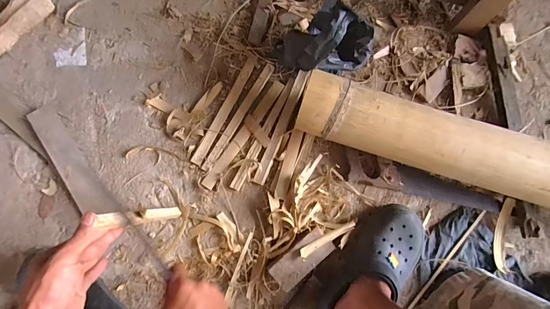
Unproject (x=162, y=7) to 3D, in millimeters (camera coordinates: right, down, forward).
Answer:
(-269, -351, 779)

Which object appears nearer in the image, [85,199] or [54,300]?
[54,300]

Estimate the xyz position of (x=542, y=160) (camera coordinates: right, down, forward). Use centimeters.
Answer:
(45.8, 1.1, 56.0)

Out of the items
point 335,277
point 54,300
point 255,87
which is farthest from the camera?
point 255,87

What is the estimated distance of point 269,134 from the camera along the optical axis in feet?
2.257

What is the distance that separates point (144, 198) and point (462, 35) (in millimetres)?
789

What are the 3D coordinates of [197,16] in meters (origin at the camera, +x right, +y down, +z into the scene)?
(-0.182, -0.324, 0.769)

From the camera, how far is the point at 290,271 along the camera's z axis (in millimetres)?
627

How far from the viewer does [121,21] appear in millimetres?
763

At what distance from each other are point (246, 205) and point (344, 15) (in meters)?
0.394

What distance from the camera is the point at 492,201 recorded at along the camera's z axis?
0.703m

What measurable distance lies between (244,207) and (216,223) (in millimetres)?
63

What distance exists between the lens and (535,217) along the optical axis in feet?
2.160

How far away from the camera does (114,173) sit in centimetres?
67.2

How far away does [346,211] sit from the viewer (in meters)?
0.667

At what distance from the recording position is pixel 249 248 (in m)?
0.653

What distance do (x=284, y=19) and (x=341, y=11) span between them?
269mm

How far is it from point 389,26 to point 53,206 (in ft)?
2.703

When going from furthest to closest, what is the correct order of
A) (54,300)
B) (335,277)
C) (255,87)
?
(255,87) → (335,277) → (54,300)

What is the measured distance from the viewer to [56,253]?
351 millimetres

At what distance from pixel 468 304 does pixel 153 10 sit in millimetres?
846
